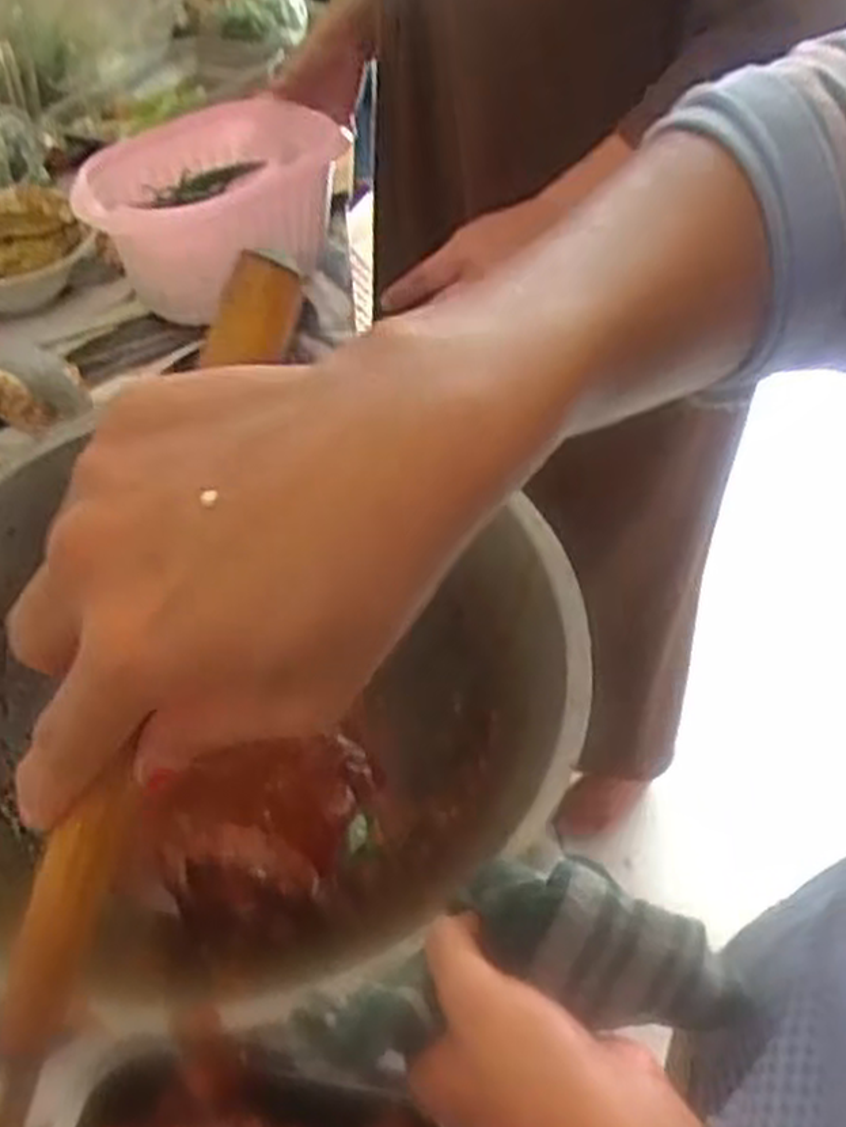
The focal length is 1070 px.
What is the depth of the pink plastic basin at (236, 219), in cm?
94.1
